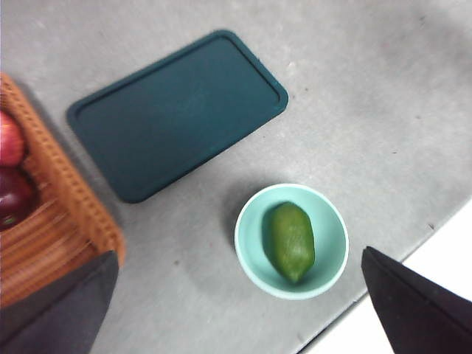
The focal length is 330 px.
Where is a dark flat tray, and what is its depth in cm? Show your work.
Location: (178, 110)
Edges: (94, 161), (258, 60)
Span in pixels = sqrt((258 - 94)^2 + (161 - 60)^2) = 193 px
True span: about 26.6 cm
Distance = focal length * true span / span in pixels = 330 * 26.6 / 193 = 45.5 cm
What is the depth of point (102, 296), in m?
0.111
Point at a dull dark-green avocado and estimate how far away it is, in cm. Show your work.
Location: (289, 240)
Edges: (290, 202), (293, 281)
Span in pixels = sqrt((293 - 290)^2 + (281 - 202)^2) = 79 px
True span: about 8.7 cm
Distance = focal length * true span / span in pixels = 330 * 8.7 / 79 = 36.3 cm
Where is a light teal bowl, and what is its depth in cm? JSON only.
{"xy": [250, 254], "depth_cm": 37.7}
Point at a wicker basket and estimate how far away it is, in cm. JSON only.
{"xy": [67, 200], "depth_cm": 36.1}
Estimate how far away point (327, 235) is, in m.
0.377
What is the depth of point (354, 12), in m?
0.550
